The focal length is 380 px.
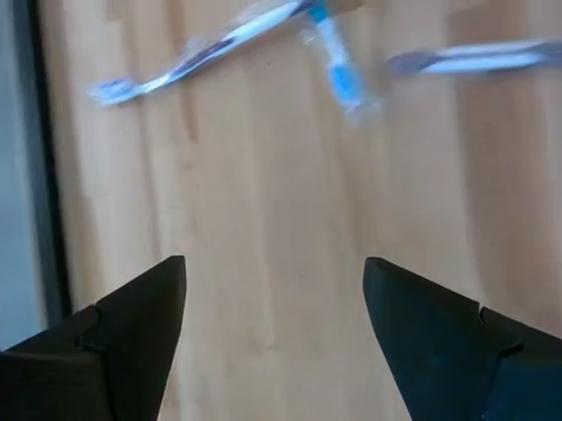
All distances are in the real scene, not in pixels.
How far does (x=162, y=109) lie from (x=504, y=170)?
0.796ft

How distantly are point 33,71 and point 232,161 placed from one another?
20.2cm

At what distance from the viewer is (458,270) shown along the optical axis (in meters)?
0.247

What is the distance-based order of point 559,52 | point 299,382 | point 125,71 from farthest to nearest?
point 125,71
point 299,382
point 559,52

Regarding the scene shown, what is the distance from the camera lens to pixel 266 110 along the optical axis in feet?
0.905

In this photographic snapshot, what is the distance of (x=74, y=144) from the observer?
0.319 m

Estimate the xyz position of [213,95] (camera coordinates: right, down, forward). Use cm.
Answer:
(-5.2, -8.8, 28.6)

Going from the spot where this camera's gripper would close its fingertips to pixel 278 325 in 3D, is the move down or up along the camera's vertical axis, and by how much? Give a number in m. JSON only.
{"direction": "down", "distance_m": 0.064}

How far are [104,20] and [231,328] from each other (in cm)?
27.5

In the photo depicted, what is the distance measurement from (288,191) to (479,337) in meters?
0.212

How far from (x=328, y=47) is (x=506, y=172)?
137 millimetres

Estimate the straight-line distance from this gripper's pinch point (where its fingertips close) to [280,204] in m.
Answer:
0.167

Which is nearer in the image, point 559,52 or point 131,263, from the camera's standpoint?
point 559,52

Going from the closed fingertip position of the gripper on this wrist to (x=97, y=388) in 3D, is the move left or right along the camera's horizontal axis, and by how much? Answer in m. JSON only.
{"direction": "left", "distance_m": 0.027}

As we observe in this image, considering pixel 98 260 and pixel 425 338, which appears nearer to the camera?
pixel 425 338

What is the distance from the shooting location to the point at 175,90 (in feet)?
0.963

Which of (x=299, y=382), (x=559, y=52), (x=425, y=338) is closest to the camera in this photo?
(x=425, y=338)

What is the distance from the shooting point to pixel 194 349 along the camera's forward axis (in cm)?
29.4

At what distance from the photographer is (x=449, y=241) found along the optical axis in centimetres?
24.8

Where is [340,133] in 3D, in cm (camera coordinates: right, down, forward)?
(3.9, -5.2, 26.3)

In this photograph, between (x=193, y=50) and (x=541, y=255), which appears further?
(x=193, y=50)

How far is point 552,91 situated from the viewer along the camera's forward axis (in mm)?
233

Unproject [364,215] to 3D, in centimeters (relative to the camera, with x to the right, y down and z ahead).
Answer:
(5.5, 0.4, 26.0)

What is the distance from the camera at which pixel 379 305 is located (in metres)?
0.099

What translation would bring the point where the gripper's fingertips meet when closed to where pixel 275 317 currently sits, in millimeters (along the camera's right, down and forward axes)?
(-4, 58, 167)

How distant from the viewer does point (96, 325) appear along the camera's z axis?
64 mm

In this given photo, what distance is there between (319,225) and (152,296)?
7.82 inches
